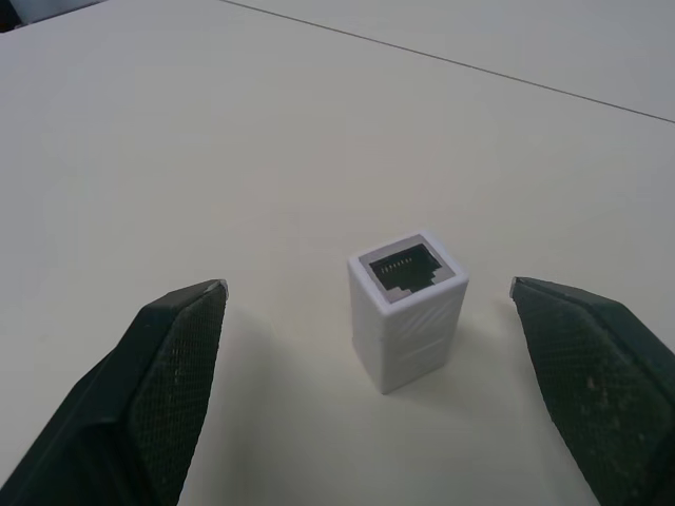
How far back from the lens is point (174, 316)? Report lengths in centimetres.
7.0

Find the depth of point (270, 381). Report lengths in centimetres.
10.8

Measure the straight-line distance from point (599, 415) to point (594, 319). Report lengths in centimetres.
1.5

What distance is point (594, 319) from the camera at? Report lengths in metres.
0.069

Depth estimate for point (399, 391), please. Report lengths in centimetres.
10.7

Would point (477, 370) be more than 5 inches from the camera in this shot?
No.

